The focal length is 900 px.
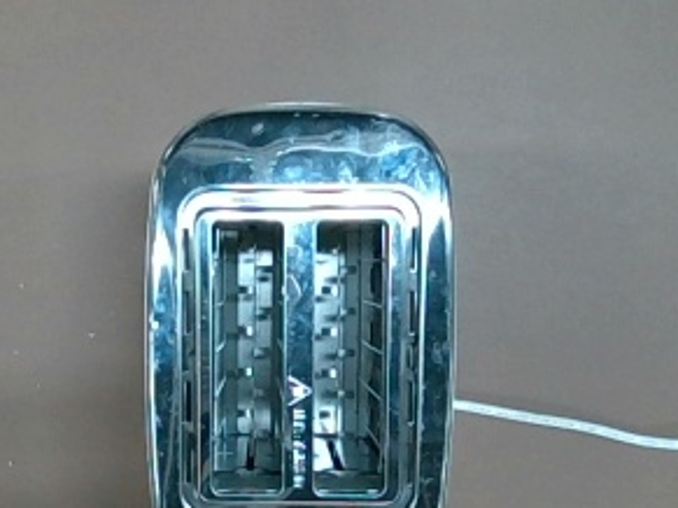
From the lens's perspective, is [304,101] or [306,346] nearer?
[306,346]

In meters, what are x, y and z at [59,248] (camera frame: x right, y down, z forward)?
(-0.196, -0.004, 0.618)

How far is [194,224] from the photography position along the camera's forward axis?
44.7 centimetres

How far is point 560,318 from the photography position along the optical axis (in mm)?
644

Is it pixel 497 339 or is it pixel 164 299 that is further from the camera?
pixel 497 339

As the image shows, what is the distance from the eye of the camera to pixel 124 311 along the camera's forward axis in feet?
2.040

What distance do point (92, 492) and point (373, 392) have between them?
0.850 feet

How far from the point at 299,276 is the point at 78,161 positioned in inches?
9.65

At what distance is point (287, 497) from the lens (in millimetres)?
453

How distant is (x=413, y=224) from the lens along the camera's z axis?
45.5 cm

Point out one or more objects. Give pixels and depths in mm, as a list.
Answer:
- toaster [304,381]: 451 mm

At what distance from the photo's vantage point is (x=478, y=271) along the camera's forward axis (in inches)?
25.22

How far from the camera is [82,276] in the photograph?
24.39 inches

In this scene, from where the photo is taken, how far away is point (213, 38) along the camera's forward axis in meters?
0.628

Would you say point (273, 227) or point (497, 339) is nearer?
point (273, 227)

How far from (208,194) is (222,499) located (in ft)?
0.508

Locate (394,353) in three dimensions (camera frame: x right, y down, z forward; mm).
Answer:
(28, 51, 462)

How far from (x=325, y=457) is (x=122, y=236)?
0.758 ft
